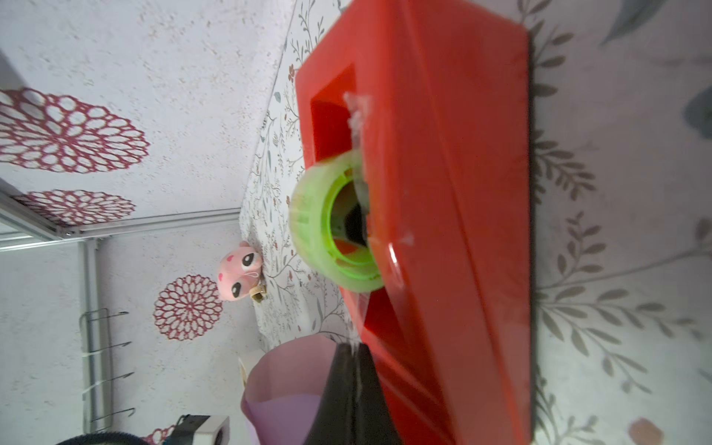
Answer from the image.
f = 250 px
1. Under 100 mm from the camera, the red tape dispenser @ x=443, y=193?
yes
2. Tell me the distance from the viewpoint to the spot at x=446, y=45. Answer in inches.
about 2.5 in
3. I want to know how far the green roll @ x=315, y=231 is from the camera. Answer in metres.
about 0.070 m
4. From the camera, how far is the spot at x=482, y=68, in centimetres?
about 7.1 cm
